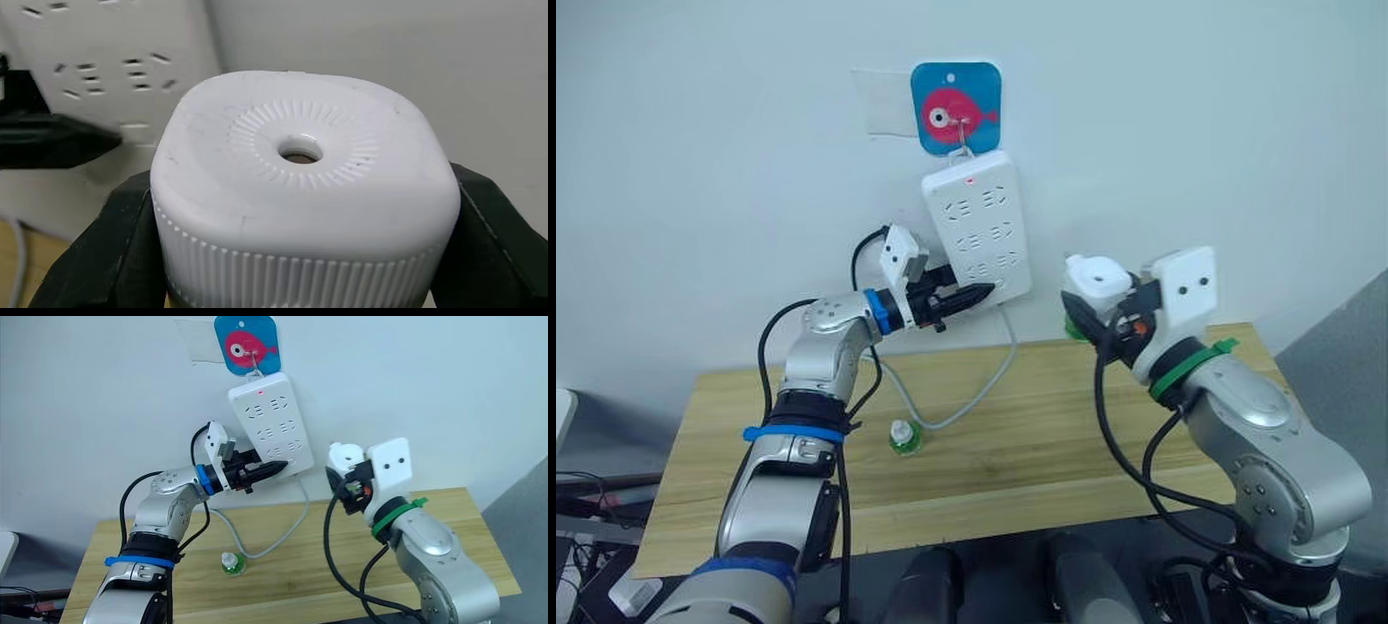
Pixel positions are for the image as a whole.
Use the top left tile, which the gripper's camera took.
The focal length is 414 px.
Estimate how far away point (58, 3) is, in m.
0.168
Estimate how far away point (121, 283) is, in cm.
6.0
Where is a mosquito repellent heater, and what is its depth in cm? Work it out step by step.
Location: (302, 174)
Opposite edges: (157, 226), (454, 226)
Size in the image = 454 - 157 = 297 px
Physical size: about 5.1 cm
Distance from the camera = focal length * physical size / size in the image = 414 * 5.1 / 297 = 7.1 cm
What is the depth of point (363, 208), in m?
0.066
